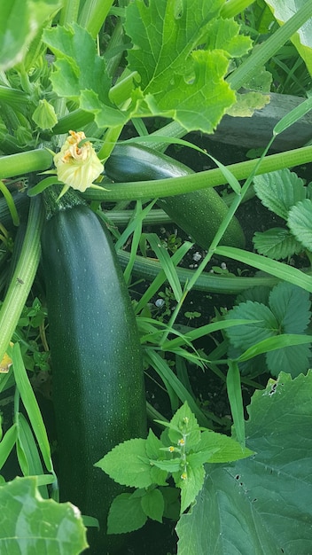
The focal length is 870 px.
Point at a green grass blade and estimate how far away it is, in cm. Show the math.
Pixel: (31, 406)
Edges: (14, 344), (51, 472)
Size in pixels = sqrt((51 - 14)^2 + (472 - 344)^2) = 133 px
Actual size ≈ 12.4 cm
Distance from the camera = focal length * actual size / size in pixels = 870 * 12.4 / 133 = 81.1 cm
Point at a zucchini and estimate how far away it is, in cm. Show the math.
Pixel: (89, 357)
Edges: (74, 195), (103, 551)
Size in pixels = sqrt((103 - 74)^2 + (551 - 195)^2) = 357 px
Actual size ≈ 34.6 cm
Distance from the camera = focal length * actual size / size in pixels = 870 * 34.6 / 357 = 84.3 cm
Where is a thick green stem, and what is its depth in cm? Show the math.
Pixel: (200, 282)
Edges: (119, 261), (273, 285)
Size in pixels = sqrt((273 - 119)^2 + (285 - 261)^2) = 156 px
Actual size ≈ 17.7 cm
Distance from the camera = focal length * actual size / size in pixels = 870 * 17.7 / 156 = 98.7 cm
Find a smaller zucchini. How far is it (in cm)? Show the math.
Pixel: (176, 207)
Edges: (114, 148), (244, 244)
Size in pixels = sqrt((244 - 114)^2 + (244 - 148)^2) = 162 px
Actual size ≈ 17.2 cm
Distance from the camera = focal length * actual size / size in pixels = 870 * 17.2 / 162 = 92.4 cm
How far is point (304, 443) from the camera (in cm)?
84.0
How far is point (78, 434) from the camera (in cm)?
83.9
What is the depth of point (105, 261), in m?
0.844
